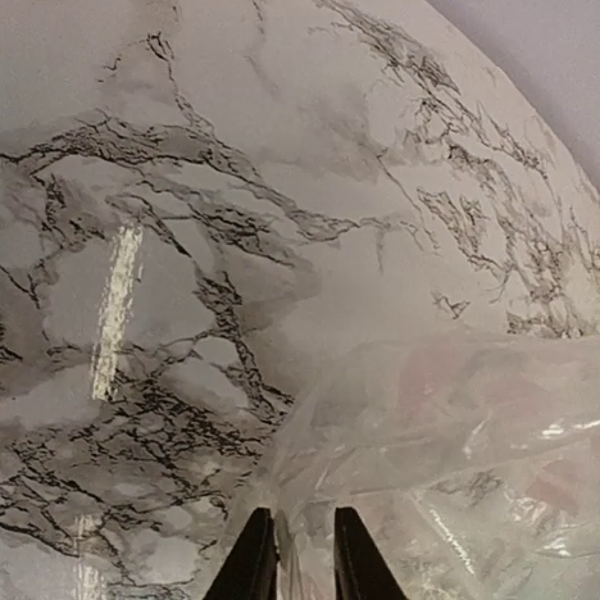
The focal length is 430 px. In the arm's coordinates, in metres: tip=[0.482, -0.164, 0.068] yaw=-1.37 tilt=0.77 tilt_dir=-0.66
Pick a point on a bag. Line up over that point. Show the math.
Bag: at (499, 460)
Spot straight below the gripper: (199, 458)
Error right in the picture ≈ 0.166 m
Error up in the picture ≈ -0.035 m
Picture right, in the arm's axes = (cos(yaw), sin(yaw)) = (cos(-1.37), sin(-1.37)) = (0.199, -0.980)
Picture up, in the arm's axes = (-sin(yaw), cos(yaw)) = (0.980, 0.199)
Move = error right × picture right + error up × picture up = 0.166 × (0.199, -0.980) + (-0.035) × (0.980, 0.199) = (-0.001, -0.170) m
Goal = tip + move = (0.482, -0.164) + (-0.001, -0.170) = (0.481, -0.334) m
Length of the move = √((-0.001)² + (-0.170)²) = 0.170 m
Lined up before the move (within 0.02 m)? 0.170 ≥ 0.02, so no
